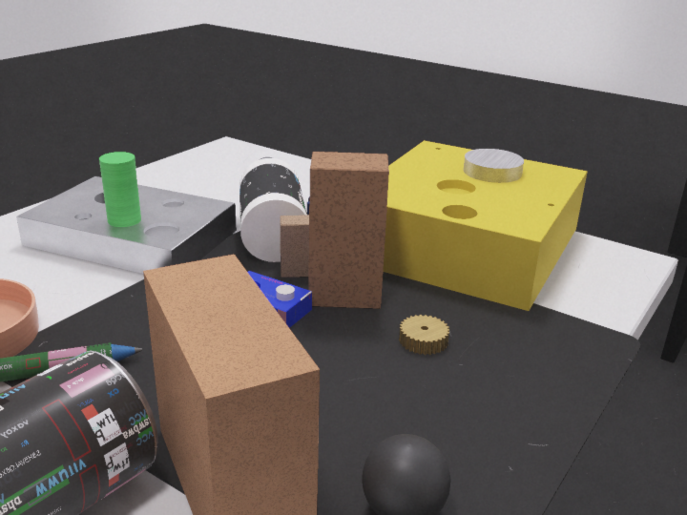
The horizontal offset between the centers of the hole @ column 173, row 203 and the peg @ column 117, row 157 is 0.054 meters.
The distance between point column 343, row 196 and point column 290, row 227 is 0.080 meters.
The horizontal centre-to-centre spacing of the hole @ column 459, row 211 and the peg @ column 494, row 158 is 0.106 meters.
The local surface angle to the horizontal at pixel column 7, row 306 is 0°.
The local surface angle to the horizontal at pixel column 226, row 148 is 0°.
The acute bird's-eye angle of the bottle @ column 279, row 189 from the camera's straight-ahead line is 9°.
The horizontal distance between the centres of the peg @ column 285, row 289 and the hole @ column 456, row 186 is 0.191 meters.
